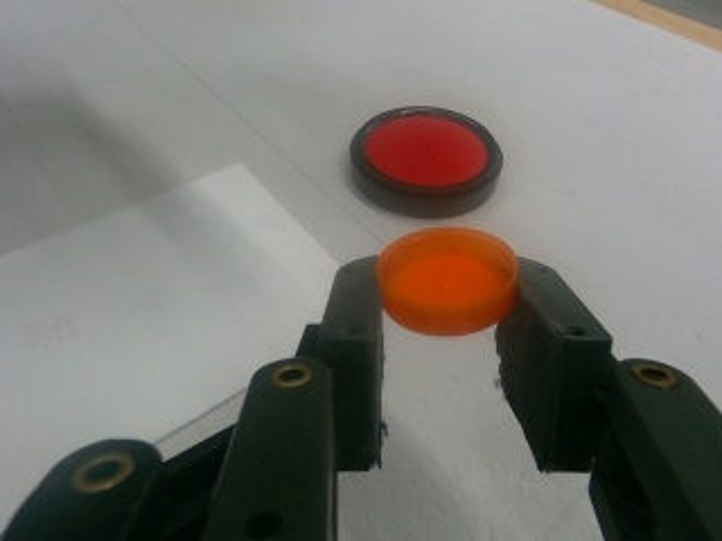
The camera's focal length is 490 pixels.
viewer distance to the point at 709,179: 22 cm
viewer distance to the point at 28,213: 21 cm
viewer distance to the point at 341,194: 22 cm
viewer distance to the point at 702,143: 24 cm
viewer distance to the point at 549,116: 26 cm
viewer distance to the point at 102,384: 16 cm
